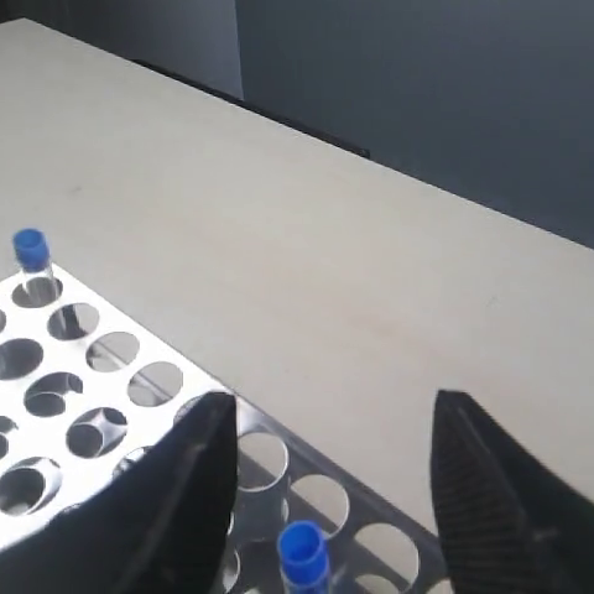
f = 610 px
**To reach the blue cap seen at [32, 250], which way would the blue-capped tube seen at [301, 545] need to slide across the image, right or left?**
left

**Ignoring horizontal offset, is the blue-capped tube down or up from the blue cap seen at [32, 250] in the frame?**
down

